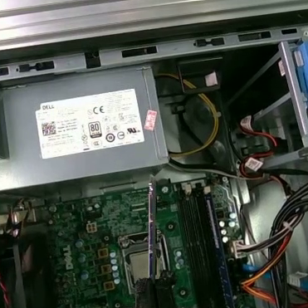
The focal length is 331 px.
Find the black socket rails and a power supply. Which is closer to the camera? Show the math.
Black socket rails: at (195, 225), depth ≈ 37.7 cm
Power supply: at (78, 130), depth ≈ 24.8 cm
Compare the depths: 24.8 < 37.7
Closer: power supply
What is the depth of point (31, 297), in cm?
25.8
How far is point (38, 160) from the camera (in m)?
0.244
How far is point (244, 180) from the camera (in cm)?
39.8
